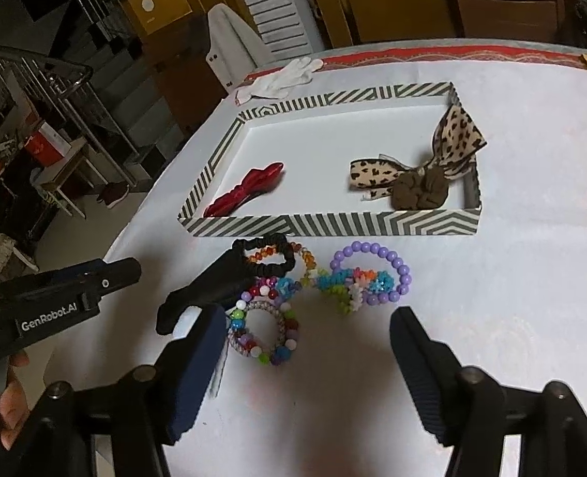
[request] does the camera sit more than 16 cm from the spot at (408,229)
Reply YES or NO.
[reply] YES
[request] If I'm looking through this camera, how far away is the spot at (61,150)?
[reply] Around 211.4 cm.
[request] What margin of depth does the spot at (123,299) have over the spot at (427,403)?
[reply] Roughly 29.9 cm farther from the camera.
[request] How far does the camera sit from the spot at (61,132)?
[reply] Maybe 214.3 cm.
[request] How far apart, point to point, are the spot at (123,299) and the spot at (61,132)?
[reply] ~274.4 cm
[request] Tell me the depth offset from the spot at (316,175) to the spot at (221,147).
[reply] Roughly 6.7 cm farther from the camera.
